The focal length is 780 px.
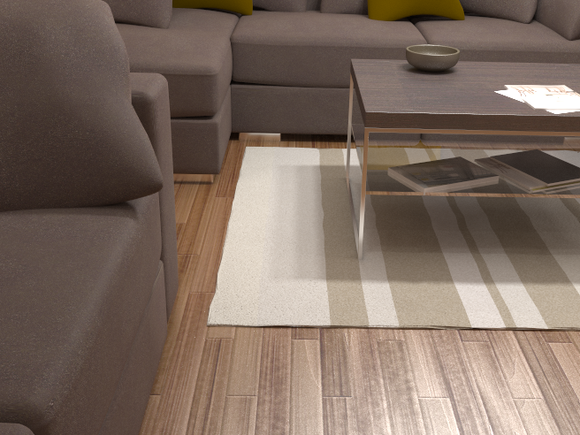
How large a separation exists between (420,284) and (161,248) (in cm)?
97

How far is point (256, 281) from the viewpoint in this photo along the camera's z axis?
2.68 meters

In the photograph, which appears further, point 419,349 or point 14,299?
point 419,349

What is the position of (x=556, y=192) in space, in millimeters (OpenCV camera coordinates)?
(951, -90, 2768)

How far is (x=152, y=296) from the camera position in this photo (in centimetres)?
201

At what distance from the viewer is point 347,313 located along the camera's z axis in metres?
2.49

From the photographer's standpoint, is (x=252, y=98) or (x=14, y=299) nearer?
(x=14, y=299)

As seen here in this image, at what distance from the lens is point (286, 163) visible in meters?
3.83

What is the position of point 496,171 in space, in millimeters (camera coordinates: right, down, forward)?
(780, -175, 2938)

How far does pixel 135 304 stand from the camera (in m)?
1.75

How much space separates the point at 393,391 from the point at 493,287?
0.72m

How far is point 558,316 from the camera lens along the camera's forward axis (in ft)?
8.12

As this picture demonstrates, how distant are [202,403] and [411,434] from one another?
55 cm

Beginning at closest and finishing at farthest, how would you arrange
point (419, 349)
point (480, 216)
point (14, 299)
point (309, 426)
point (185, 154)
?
point (14, 299)
point (309, 426)
point (419, 349)
point (480, 216)
point (185, 154)

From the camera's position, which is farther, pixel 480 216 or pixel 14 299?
pixel 480 216

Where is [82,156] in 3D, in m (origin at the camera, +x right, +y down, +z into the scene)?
(-0.47, -0.14, 1.82)

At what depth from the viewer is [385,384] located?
7.04 ft

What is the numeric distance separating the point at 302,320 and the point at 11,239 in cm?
105

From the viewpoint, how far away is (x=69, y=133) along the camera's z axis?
1812 mm

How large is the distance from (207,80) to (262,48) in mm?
670

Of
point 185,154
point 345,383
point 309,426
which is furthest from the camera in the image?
point 185,154

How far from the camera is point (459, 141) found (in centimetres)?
330

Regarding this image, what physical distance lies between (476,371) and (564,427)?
30 cm
